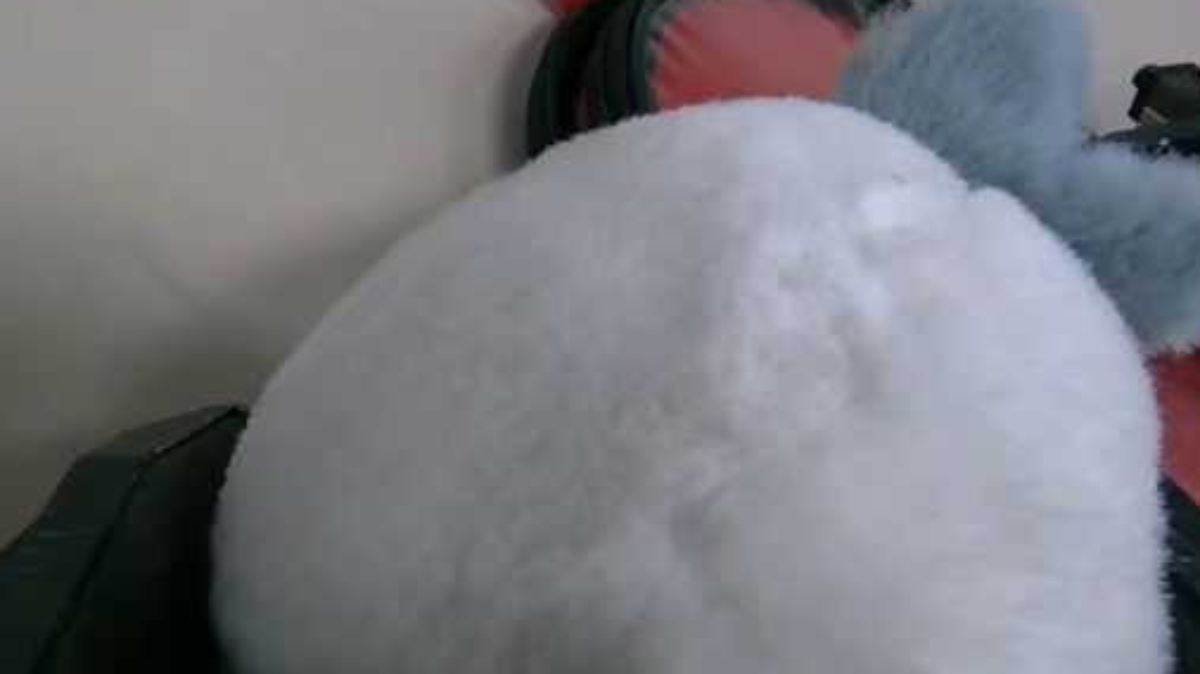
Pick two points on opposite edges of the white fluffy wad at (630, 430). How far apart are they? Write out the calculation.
True size ≈ 6.9 cm
Edges: (247, 430), (1158, 430)
Size in pixels = 1158 − 247 = 911 px
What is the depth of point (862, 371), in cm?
6.1
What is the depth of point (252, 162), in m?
0.134
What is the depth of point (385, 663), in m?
0.062
